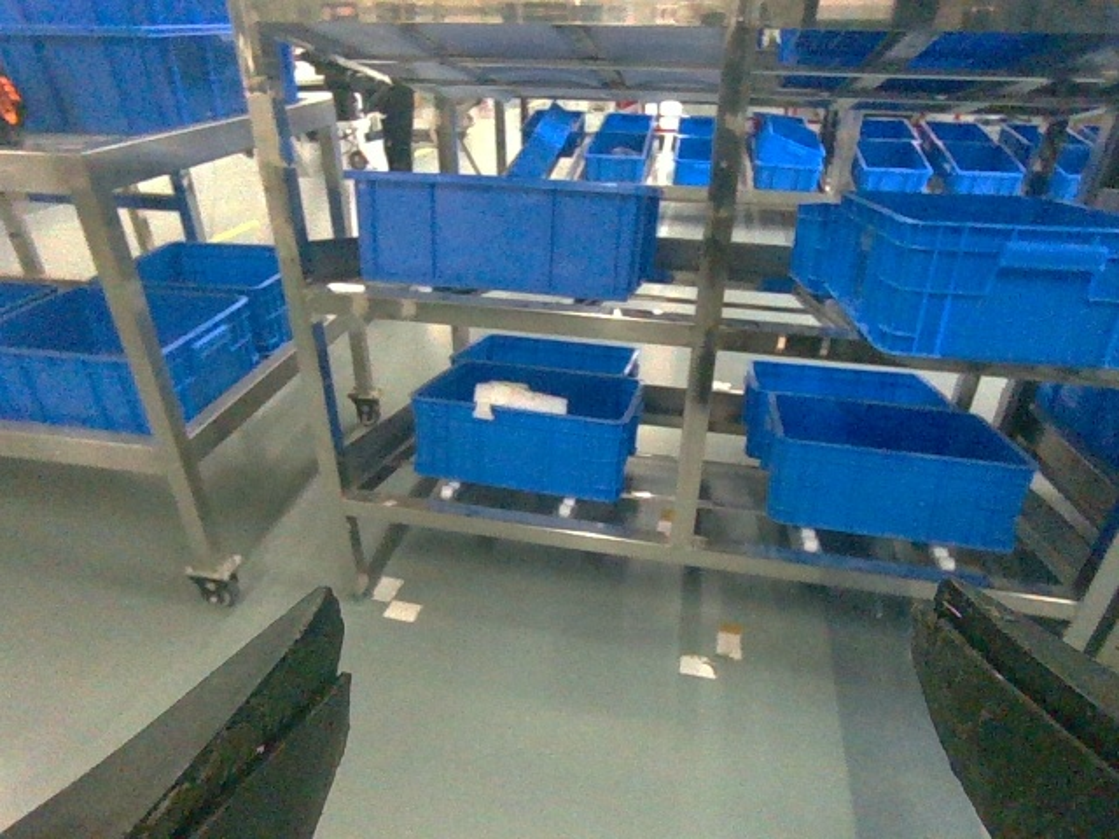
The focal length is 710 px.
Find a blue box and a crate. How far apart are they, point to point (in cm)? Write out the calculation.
Blue box: at (565, 240), depth ≈ 106.5 cm
Crate: at (572, 455), depth ≈ 131.8 cm
Gap across the image ≈ 33.1 cm
Depth gap = 131.8 - 106.5 = 25.3 cm
Distance = sqrt(gap across the image^2 + depth gap^2) = sqrt(33.1^2 + 25.3^2) = 41.7 cm
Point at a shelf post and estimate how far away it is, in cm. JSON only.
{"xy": [686, 511], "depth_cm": 119.1}
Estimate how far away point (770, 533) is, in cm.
145.1
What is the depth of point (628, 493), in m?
1.440
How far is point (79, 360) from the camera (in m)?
1.238
